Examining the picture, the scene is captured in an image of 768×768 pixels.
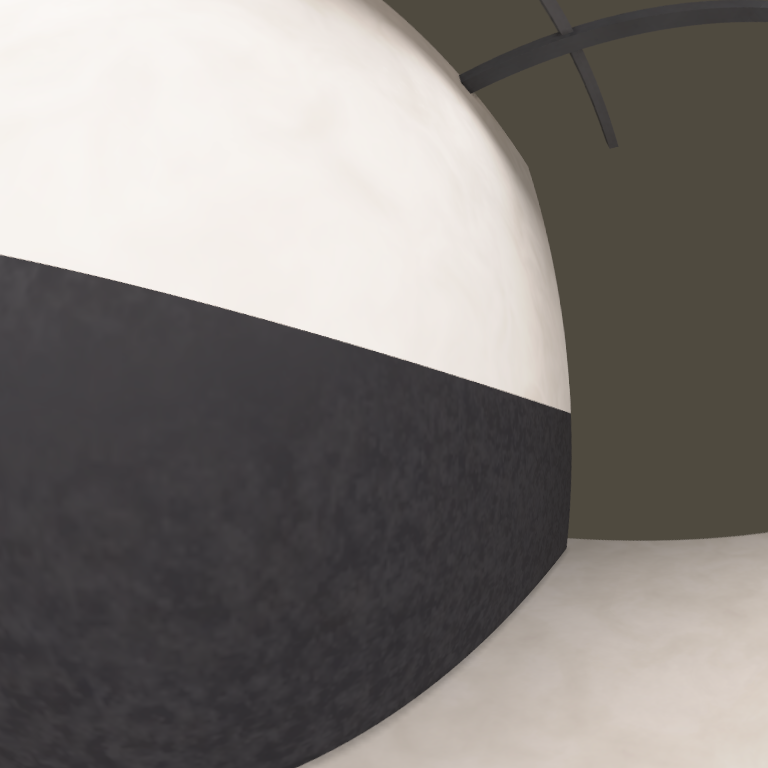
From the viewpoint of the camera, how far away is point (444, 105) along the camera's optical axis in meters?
1.409

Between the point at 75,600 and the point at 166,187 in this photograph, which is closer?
the point at 75,600

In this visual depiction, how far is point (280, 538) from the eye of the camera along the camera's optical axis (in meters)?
0.550

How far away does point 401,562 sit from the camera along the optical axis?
777 mm

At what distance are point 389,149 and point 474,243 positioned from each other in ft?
1.823

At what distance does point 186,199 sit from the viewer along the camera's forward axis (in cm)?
46.5

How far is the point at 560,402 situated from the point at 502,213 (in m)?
1.314

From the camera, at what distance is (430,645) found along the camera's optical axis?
83.1 centimetres

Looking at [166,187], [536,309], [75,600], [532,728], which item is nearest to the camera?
[75,600]

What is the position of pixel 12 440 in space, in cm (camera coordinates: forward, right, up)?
(24.4, -50.3, -7.7)

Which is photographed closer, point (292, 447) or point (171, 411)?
point (171, 411)

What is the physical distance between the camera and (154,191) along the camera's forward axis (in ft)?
1.371

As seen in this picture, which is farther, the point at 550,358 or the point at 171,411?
the point at 550,358

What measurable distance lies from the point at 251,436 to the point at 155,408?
17.4cm

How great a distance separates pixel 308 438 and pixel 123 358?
36.6 cm

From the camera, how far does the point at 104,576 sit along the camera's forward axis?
0.311 meters

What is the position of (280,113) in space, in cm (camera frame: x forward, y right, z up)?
(62.1, -26.1, 68.3)

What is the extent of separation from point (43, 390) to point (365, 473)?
639 millimetres

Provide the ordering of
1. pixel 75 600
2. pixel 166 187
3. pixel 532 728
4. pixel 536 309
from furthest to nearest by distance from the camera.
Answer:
pixel 536 309 → pixel 532 728 → pixel 166 187 → pixel 75 600

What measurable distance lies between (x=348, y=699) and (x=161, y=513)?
2.225 ft

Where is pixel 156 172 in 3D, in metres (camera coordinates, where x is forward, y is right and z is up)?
(0.416, -0.408, 0.380)

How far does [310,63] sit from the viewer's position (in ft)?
2.302

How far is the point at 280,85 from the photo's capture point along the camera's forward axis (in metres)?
0.619
